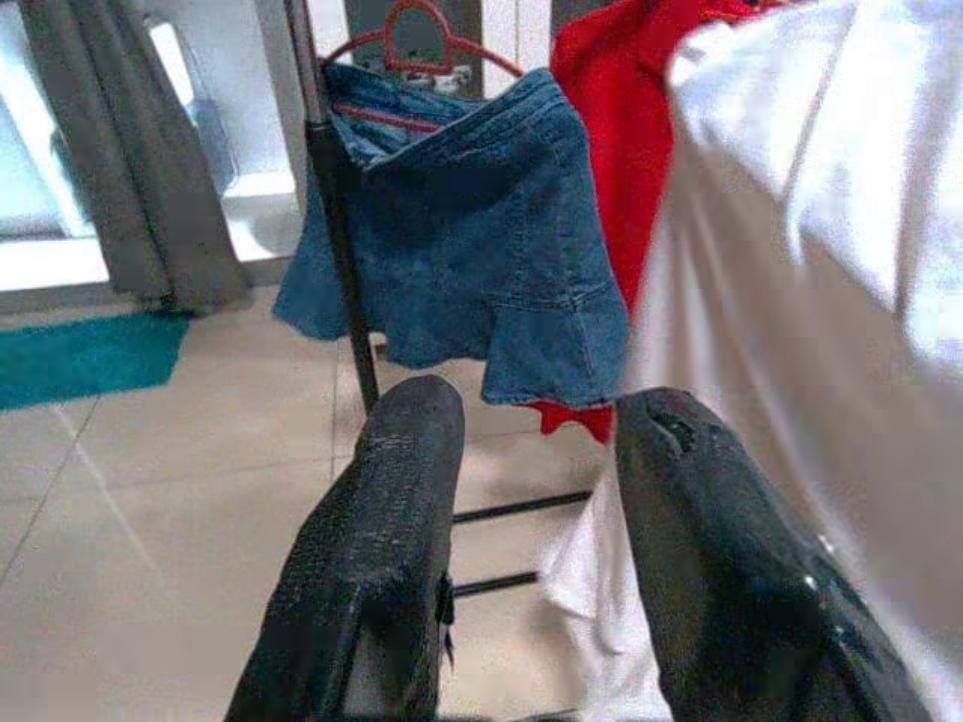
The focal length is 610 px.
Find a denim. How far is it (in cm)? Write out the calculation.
Pixel: (483, 259)
Edge pixels: (458, 99), (511, 403)
Size in pixels = sqrt((511 - 458)**2 + (403 - 99)**2) = 309 px
Physical size ~ 30.7 cm
Depth = focal length * physical size / size in pixels = 610 * 30.7 / 309 = 60.6 cm
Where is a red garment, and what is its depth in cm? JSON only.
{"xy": [587, 53], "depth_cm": 64.3}
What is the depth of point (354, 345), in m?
0.703
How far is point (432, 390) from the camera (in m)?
0.093
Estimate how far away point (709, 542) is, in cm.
6.4
